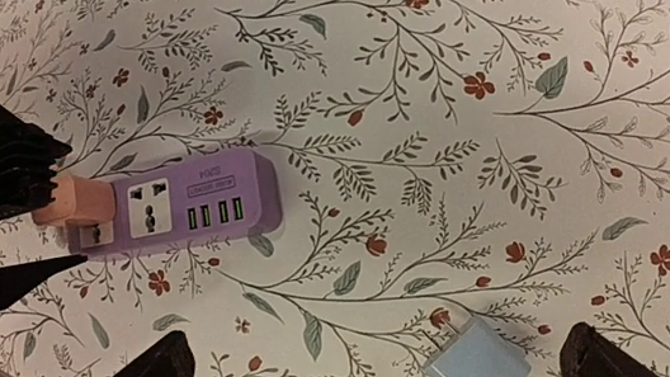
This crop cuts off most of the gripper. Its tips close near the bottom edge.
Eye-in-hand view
- how much left or right till im lined up with the pale blue plug
Tell me briefly.
- Probably 2.1 inches right.
- Does the robot need to move its hand up or down, as its camera sees things, to point at the pale blue plug? Tell me briefly.
- Camera frame says down.
- How far does the hand need to go straight ahead to be even with the pale blue plug? Tell me briefly.
- 2.6 inches along the approach axis.
